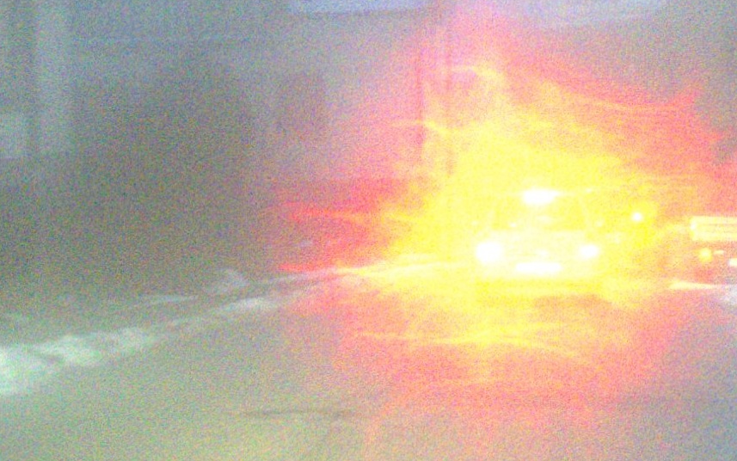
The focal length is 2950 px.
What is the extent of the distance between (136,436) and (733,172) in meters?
28.0

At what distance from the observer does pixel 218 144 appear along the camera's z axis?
36980mm

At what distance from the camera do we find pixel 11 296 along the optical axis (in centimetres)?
2899

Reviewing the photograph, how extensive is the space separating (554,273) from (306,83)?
20313 mm

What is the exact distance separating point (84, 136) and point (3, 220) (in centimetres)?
867

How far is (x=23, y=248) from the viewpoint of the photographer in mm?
27709

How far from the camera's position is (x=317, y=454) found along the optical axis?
16.3 metres

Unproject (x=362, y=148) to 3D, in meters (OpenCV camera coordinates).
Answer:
(-0.11, -1.55, 56.03)

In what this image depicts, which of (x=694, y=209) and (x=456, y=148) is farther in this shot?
(x=456, y=148)

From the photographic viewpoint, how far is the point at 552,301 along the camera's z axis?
36.2 metres

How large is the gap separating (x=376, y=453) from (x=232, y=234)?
19.6 m

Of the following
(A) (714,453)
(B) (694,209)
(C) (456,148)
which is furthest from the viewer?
(C) (456,148)

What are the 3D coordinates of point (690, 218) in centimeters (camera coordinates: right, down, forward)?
(491, -17, 4501)

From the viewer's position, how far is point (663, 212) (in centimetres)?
4994

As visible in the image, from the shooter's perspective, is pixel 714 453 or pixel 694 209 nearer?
pixel 714 453

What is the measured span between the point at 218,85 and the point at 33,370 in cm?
1899

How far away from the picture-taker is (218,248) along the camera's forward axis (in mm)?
36175

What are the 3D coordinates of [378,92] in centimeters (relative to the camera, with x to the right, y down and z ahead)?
(20, -260, 5601)

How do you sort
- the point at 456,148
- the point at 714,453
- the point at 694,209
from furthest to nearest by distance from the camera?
the point at 456,148 → the point at 694,209 → the point at 714,453

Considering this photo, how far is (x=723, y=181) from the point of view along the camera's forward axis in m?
45.0

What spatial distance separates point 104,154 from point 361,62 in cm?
1992

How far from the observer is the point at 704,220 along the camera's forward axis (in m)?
45.0
